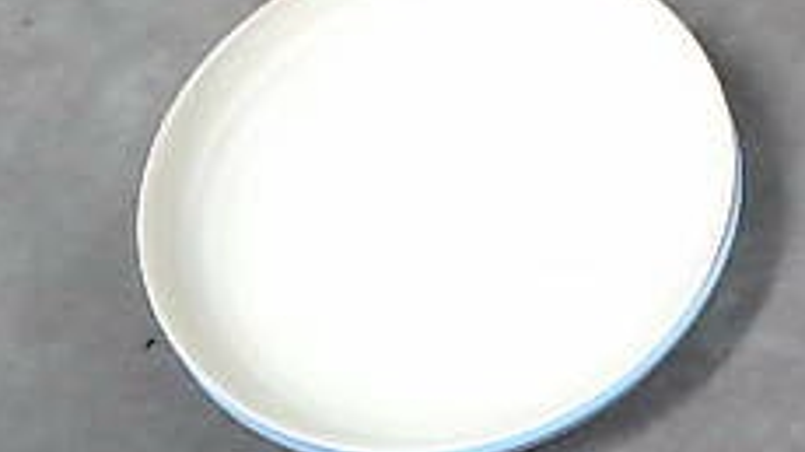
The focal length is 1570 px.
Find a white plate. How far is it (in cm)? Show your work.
Position in the image: (439, 194)
Opposite edges: (154, 309), (721, 97)
Span in pixels = √((721 - 154)² + (309 - 97)²) = 605 px
True span ≈ 20.1 cm
Distance from the camera = focal length · true span / span in pixels = 1570 · 20.1 / 605 = 52.2 cm
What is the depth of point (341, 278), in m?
0.535
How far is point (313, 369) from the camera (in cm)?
51.5
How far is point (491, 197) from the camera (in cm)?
53.9
